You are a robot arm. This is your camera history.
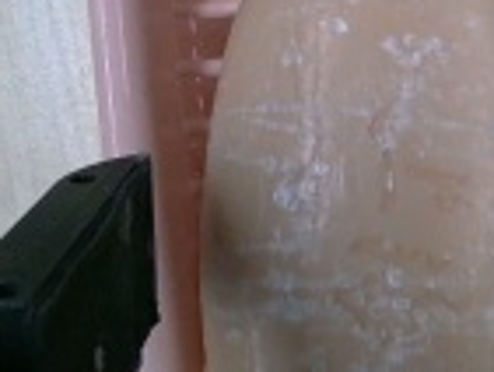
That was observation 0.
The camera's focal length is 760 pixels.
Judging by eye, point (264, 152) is 10.0 cm from the camera.
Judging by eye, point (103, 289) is 7.9 cm from the camera.
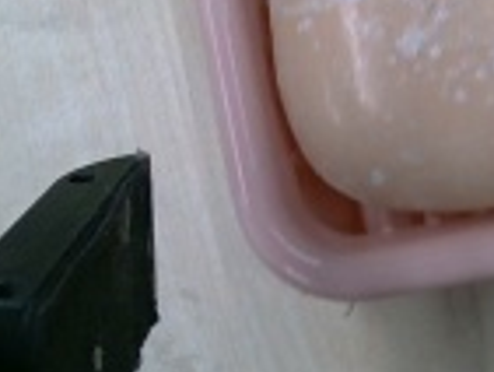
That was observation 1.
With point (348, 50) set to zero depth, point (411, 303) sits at 4.1 cm.
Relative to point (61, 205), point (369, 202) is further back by 4.4 cm.
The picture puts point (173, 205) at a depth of 16.8 cm.
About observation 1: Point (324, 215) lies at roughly 13.2 cm from the camera.
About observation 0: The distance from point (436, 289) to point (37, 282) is 5.0 cm.
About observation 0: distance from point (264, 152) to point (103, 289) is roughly 3.1 cm
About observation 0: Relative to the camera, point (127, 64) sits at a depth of 11.3 cm.
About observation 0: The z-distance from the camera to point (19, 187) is 15.3 cm.
